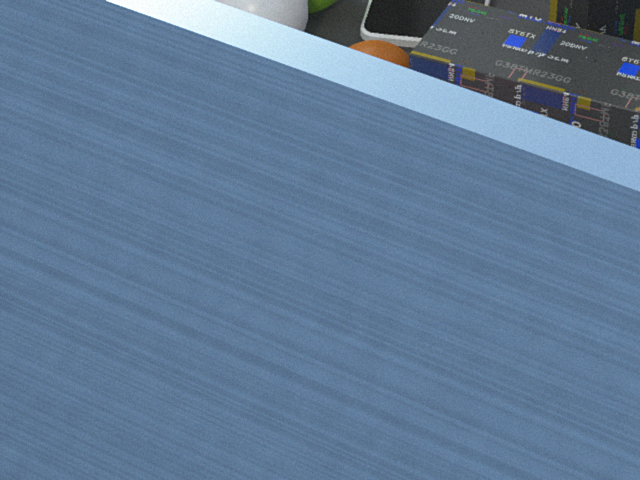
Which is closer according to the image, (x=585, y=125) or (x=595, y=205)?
(x=595, y=205)

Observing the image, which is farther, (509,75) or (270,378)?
(509,75)

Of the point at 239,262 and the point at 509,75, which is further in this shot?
the point at 509,75

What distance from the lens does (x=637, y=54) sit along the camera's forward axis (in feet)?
4.027

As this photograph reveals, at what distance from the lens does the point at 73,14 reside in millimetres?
769

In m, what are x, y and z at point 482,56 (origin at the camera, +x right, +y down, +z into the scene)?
(0.094, -0.106, 1.227)

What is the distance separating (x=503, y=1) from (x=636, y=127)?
0.244 m

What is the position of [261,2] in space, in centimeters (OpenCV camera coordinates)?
(-3.6, -14.7, 130.8)

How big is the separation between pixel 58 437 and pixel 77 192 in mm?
149

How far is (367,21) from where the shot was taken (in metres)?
1.376

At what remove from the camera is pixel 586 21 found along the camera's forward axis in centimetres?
126.0

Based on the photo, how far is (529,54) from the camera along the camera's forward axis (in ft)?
4.031

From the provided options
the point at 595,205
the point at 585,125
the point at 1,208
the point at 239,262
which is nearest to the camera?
the point at 595,205

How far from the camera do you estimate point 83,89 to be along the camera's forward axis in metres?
0.789

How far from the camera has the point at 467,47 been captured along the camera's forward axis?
1.235 meters

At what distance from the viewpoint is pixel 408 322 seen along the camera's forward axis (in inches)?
29.92

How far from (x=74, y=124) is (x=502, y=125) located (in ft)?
0.618

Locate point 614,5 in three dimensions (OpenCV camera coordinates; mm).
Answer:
(176, -140, 1263)

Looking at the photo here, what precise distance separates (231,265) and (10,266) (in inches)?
4.90

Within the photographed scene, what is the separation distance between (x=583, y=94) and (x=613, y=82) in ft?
0.071

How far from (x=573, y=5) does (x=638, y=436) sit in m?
0.582

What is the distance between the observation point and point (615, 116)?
119.2 centimetres

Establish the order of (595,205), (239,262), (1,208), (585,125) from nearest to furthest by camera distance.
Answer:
(595,205)
(239,262)
(1,208)
(585,125)
